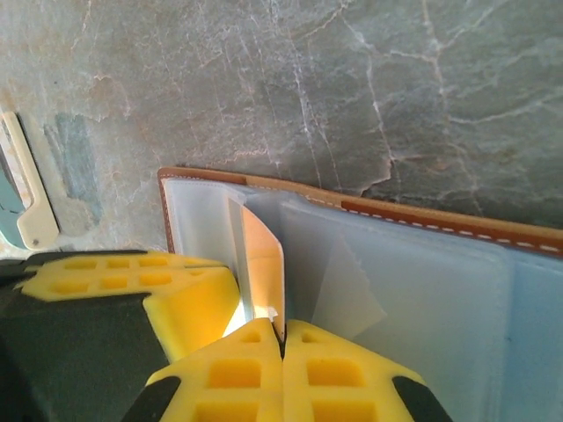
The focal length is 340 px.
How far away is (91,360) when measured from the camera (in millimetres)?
88

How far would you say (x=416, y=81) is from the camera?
6.9 centimetres

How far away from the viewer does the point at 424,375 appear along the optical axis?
0.270 ft

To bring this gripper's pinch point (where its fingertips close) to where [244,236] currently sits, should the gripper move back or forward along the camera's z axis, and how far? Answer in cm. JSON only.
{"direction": "forward", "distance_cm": 2.3}

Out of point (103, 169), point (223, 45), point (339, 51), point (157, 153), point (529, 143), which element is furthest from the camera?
point (103, 169)

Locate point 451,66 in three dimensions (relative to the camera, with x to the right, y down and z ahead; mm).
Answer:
(31, -26, 63)

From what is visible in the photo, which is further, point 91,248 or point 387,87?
point 91,248

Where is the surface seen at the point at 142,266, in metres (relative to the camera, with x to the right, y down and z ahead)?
(-0.050, 0.020, 0.119)

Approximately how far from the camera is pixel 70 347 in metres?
0.09

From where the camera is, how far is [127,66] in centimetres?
15.6

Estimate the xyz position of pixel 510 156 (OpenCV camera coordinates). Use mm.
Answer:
(40, -9, 61)

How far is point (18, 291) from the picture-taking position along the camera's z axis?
9.4 cm

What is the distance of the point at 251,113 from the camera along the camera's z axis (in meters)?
0.11

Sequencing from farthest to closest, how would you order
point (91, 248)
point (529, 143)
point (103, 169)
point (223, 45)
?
point (91, 248), point (103, 169), point (223, 45), point (529, 143)

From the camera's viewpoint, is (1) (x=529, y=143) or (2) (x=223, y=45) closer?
(1) (x=529, y=143)

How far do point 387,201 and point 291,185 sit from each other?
0.101 ft

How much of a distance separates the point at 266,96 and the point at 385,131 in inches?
1.53

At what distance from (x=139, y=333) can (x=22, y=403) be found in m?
0.03

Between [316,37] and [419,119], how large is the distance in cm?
3.2

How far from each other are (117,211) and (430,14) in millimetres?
217

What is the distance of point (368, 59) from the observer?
7.5cm

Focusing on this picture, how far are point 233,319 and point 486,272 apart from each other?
0.292ft

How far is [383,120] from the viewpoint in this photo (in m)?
0.08

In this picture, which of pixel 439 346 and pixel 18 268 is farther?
pixel 18 268

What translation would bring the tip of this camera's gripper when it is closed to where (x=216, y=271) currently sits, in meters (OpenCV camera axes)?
(-0.024, -0.013, 0.026)

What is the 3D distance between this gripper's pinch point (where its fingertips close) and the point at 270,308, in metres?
0.01

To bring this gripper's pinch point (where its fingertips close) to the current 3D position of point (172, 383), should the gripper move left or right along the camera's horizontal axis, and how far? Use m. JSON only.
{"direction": "left", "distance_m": 0.020}
